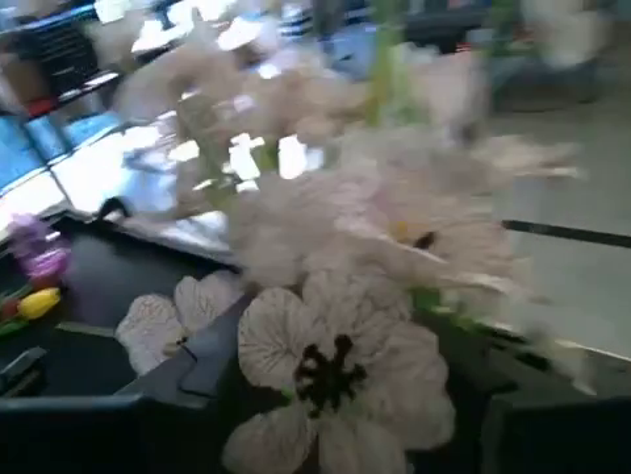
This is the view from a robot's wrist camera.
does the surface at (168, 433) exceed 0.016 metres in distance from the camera Yes.
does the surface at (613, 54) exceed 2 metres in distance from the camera Yes.
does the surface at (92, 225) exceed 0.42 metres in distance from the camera Yes.
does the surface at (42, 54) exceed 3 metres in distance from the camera No.
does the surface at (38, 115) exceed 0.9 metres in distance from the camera Yes.
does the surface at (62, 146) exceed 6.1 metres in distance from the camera No.
